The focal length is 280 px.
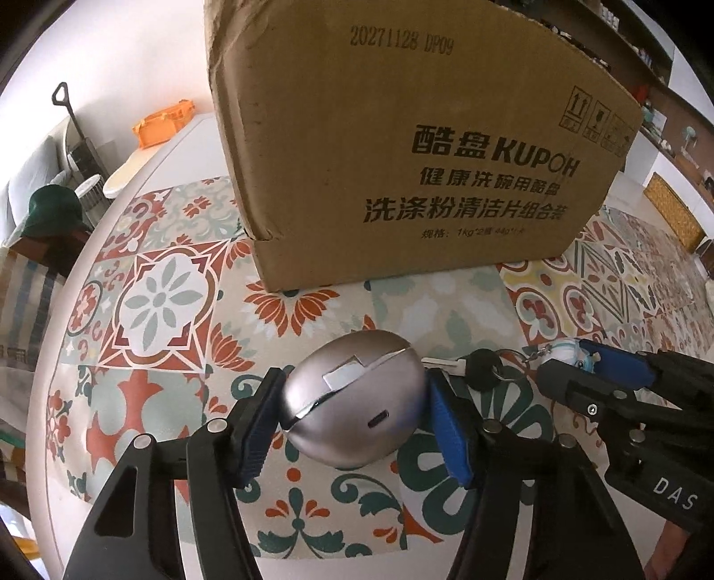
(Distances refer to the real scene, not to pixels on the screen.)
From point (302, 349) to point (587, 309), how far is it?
0.21 meters

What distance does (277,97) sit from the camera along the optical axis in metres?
0.06

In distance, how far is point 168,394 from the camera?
11.6 cm

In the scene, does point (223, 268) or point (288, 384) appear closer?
point (288, 384)

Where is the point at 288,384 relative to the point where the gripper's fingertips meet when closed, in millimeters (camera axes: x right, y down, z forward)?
(-25, -3, -29)

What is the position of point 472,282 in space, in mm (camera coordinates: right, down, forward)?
(76, -13, 165)

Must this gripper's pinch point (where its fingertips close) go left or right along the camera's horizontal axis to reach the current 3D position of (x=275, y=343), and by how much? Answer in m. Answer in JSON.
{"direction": "left", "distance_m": 0.041}

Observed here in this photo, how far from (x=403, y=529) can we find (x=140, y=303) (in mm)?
202

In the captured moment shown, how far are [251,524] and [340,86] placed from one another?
0.559ft

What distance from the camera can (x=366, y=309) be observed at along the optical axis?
0.494 feet

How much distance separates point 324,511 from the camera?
3.66 inches

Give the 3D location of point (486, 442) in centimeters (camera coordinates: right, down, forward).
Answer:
(4.0, 4.2, 6.8)

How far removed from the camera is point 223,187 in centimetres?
21.7

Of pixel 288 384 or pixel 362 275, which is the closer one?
pixel 288 384

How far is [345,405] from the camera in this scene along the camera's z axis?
3.60 inches

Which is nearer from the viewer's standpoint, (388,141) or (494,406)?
(388,141)

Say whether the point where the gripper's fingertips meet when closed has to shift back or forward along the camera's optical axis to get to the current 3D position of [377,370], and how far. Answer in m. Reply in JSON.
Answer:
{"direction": "back", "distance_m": 0.031}

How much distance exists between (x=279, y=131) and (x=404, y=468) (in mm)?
141

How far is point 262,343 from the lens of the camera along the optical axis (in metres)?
0.14

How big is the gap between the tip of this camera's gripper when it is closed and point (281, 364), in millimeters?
36

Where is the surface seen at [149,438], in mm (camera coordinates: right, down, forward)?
(-66, 43, 61)

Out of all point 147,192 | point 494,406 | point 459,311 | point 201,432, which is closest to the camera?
point 201,432

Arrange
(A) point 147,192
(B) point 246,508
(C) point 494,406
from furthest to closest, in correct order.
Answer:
(A) point 147,192, (C) point 494,406, (B) point 246,508

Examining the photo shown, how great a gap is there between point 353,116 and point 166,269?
0.16m

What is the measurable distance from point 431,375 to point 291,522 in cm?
9.0

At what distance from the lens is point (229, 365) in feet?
0.42

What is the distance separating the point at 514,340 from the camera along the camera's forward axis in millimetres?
143
